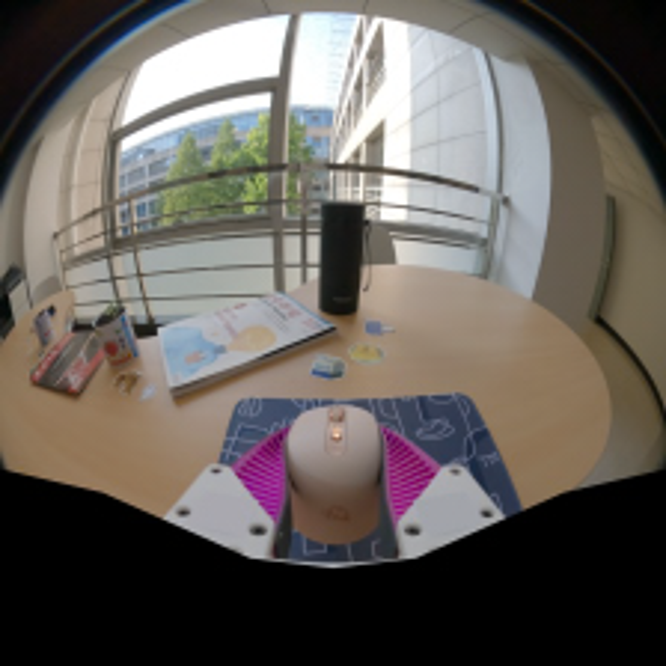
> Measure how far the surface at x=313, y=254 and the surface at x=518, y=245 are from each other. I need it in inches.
Around 55 in, point to point.
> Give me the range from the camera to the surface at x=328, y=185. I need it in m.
1.41 m.
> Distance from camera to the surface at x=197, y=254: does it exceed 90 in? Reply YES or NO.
NO
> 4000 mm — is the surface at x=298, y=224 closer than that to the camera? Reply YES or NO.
YES
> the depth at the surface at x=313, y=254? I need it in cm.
Close to 160 cm.
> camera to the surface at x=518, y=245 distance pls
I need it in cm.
Its depth is about 133 cm.
